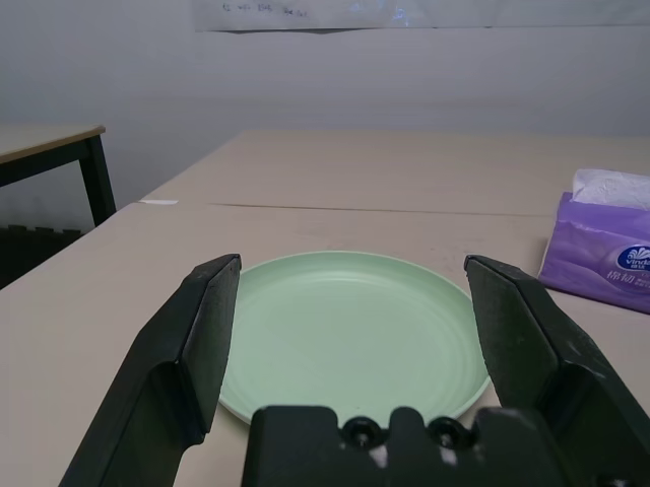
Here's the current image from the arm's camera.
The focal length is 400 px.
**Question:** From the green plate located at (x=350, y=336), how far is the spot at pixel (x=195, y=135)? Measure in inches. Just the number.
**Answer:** 58

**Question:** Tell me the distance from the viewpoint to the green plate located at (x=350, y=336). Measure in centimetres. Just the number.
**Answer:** 28

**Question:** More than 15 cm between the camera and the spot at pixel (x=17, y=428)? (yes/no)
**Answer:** Yes.

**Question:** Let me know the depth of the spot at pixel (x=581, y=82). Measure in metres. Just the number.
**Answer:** 1.34

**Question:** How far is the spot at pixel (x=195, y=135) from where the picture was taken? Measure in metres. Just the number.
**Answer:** 1.56

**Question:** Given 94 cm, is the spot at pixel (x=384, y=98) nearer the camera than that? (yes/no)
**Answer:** No.

